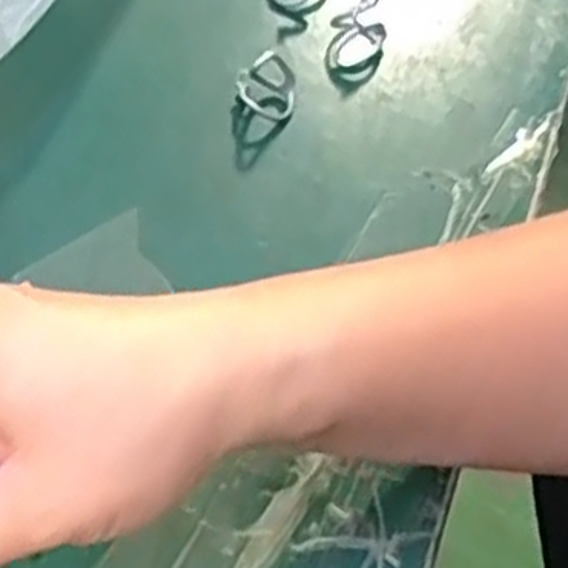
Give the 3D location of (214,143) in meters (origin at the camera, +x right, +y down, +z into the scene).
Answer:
(-0.029, -0.057, 0.418)

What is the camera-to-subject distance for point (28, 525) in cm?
23.7

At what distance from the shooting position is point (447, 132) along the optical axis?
41.8cm

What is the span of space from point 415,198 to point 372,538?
0.141 m

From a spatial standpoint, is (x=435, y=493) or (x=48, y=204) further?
(x=48, y=204)

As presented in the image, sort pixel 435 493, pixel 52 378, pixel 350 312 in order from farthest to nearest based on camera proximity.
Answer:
1. pixel 435 493
2. pixel 350 312
3. pixel 52 378

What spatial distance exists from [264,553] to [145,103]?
205 mm

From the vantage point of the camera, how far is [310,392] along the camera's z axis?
25.4 centimetres

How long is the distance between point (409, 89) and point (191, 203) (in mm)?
111

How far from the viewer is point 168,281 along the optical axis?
0.378 m

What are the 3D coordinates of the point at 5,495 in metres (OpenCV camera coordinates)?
(-0.064, 0.049, 0.235)

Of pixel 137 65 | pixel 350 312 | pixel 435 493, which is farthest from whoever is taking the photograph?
pixel 137 65

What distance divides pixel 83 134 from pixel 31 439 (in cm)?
21.2

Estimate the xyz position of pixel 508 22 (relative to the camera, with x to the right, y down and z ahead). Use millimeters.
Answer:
(101, -118, 464)

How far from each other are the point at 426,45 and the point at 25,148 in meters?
0.182

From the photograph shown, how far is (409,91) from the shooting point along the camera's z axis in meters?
0.438

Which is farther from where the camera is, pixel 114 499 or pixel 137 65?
pixel 137 65

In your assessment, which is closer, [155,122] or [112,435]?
[112,435]

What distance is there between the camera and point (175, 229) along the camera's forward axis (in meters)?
0.390

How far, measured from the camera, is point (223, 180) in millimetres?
407

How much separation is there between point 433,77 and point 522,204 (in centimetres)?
7.9

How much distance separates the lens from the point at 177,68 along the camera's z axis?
1.466 feet

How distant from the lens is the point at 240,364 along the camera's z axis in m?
0.244
